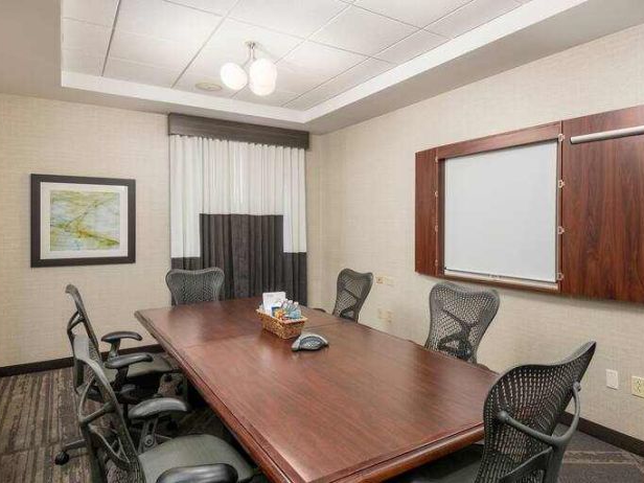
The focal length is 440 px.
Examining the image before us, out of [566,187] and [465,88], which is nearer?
[566,187]

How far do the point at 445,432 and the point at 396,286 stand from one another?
9.91 feet

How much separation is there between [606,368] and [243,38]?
327 cm

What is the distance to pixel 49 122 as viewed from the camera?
13.9ft

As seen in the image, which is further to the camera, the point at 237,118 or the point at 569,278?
the point at 237,118

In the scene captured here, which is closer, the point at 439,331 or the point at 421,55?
the point at 439,331

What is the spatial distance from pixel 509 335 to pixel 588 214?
110cm

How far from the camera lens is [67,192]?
432cm

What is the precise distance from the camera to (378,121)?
462 cm

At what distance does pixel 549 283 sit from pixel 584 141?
984mm

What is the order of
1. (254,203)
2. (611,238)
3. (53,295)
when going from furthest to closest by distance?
1. (254,203)
2. (53,295)
3. (611,238)

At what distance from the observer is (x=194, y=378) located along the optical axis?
200cm

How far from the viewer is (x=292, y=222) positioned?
540cm

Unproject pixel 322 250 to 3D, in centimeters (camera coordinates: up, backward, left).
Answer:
(-11, -568, -2)

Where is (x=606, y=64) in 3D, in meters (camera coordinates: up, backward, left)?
(1.11, -2.63, -1.78)

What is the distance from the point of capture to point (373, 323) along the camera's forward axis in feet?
15.6

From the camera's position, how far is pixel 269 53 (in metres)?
3.40

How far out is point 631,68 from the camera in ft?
8.23

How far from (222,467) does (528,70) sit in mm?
3154

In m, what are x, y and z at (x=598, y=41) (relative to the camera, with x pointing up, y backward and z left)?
(1.26, -2.66, -1.75)

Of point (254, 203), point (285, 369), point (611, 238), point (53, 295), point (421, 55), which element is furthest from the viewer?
point (254, 203)

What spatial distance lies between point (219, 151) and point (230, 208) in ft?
2.10

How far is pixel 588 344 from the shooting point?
4.02ft
